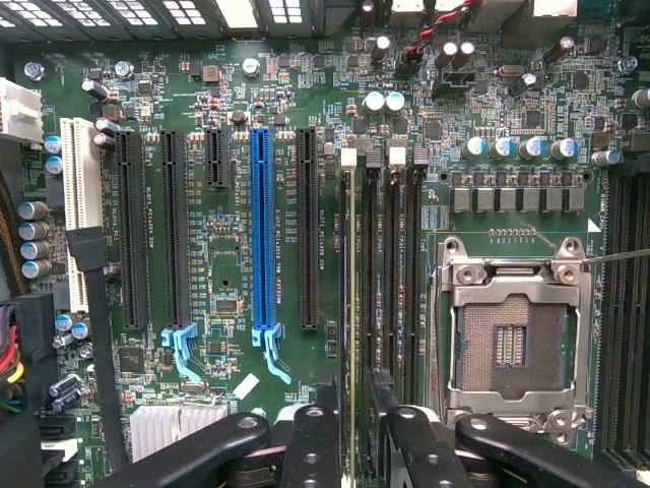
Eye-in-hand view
real distance the bare processor socket at (508, 345) to the surface at (456, 388) (millimetres) = 32
real distance the surface at (56, 311) to the surface at (320, 202) (millimetres) = 138
real distance the surface at (36, 433) to the surface at (179, 307) (millimetres) = 81
real distance the surface at (549, 205) to the surface at (36, 89) (millimetres) = 243
